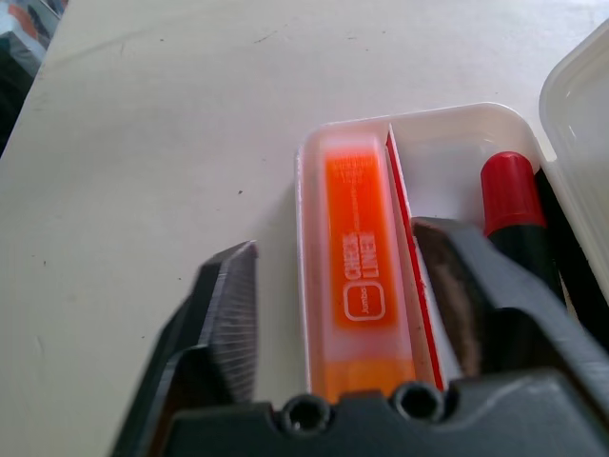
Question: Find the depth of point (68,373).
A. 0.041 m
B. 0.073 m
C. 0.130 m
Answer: C

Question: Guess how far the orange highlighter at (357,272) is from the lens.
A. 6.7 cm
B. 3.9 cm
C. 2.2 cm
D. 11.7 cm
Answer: D

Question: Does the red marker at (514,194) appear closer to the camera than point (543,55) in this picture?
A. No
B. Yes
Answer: B

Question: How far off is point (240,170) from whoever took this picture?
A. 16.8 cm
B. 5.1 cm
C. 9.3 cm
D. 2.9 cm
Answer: A

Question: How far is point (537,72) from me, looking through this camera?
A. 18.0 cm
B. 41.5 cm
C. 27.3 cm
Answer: A

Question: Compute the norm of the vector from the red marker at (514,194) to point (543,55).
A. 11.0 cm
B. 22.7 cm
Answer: A

